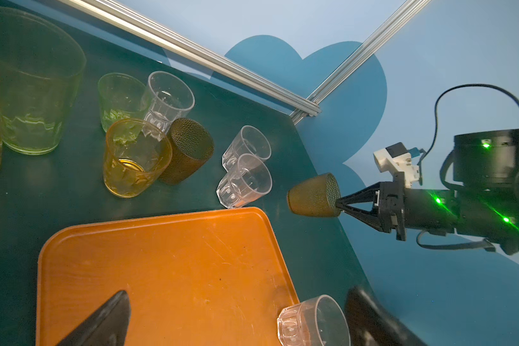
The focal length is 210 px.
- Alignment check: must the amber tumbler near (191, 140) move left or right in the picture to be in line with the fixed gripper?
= right
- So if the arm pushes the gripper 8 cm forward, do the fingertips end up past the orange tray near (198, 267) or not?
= no
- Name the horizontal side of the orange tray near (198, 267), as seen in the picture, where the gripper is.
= right
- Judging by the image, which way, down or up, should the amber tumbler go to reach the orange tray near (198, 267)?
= down
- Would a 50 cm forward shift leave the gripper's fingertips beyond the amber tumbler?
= yes
